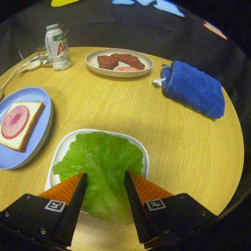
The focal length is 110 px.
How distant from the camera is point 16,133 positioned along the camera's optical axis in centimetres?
12.5

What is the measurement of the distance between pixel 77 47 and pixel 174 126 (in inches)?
23.72

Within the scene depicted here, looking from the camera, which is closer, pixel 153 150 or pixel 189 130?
pixel 153 150

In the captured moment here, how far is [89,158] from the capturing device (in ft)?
0.452

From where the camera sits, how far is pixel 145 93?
243mm

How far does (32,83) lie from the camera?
239 mm

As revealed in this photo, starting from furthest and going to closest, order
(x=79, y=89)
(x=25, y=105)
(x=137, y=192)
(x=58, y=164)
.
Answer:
(x=79, y=89), (x=25, y=105), (x=58, y=164), (x=137, y=192)

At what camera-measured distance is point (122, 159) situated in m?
0.145

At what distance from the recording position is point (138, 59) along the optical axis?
29.9cm

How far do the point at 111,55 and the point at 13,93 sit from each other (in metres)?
0.339

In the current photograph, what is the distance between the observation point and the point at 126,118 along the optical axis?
201 millimetres

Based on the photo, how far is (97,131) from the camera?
0.166 metres

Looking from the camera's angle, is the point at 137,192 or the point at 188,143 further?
the point at 188,143

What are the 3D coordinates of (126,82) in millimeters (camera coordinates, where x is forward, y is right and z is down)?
(257, 7, -119)

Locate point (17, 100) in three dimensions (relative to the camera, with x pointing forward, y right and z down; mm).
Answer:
(174, -266, -78)

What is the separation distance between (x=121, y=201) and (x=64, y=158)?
106mm

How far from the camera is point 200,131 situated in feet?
0.679

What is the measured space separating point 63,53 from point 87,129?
286mm

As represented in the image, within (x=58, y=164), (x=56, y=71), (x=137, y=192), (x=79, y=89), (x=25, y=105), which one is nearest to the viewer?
(x=137, y=192)

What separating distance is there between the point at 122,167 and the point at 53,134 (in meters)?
0.134

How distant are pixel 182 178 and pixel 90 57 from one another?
0.437 meters

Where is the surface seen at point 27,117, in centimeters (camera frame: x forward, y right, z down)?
(14.6, -17.6, -1.9)

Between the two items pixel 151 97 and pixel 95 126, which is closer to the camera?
pixel 95 126
